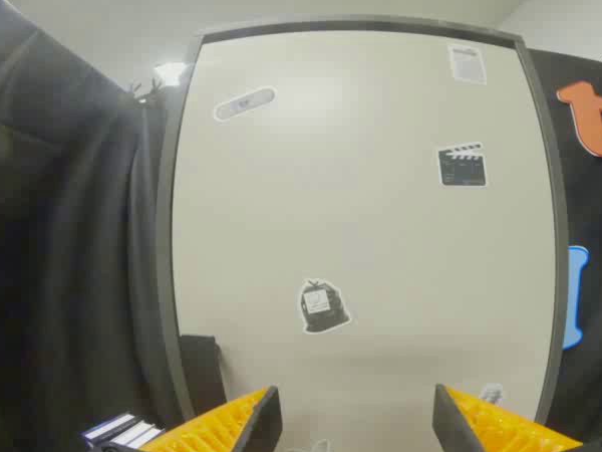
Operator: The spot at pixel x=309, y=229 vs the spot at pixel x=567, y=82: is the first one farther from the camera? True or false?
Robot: False
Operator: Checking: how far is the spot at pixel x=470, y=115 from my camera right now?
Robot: Roughly 0.262 metres
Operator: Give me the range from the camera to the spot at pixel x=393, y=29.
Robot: Roughly 0.282 metres
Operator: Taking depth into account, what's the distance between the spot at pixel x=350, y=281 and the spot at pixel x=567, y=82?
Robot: Roughly 0.931 metres
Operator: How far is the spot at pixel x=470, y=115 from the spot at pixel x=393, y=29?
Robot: Roughly 0.139 metres
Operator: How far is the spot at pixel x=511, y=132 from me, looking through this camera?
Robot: Roughly 0.255 metres
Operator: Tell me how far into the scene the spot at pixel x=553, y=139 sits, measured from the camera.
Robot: Roughly 0.249 metres
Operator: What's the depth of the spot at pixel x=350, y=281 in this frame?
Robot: Roughly 0.257 metres
